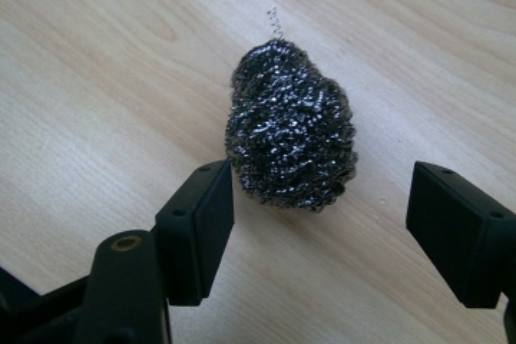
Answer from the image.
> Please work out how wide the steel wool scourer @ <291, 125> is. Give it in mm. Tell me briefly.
48 mm or so.
